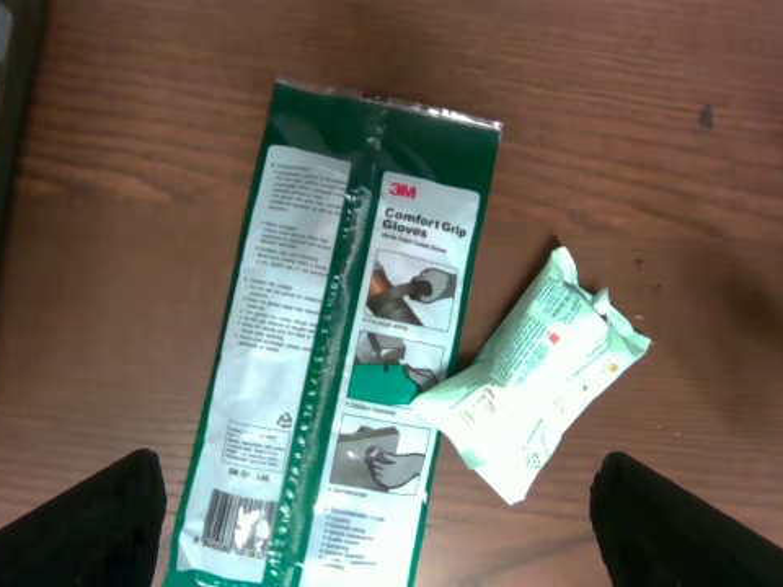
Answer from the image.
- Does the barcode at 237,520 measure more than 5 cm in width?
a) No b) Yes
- a)
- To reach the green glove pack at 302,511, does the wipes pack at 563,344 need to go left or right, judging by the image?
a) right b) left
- b)
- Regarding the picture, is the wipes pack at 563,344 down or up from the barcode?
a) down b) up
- b)
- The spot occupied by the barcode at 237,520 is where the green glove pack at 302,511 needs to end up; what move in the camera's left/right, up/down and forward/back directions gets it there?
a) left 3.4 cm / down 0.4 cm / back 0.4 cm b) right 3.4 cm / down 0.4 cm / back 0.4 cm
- a)
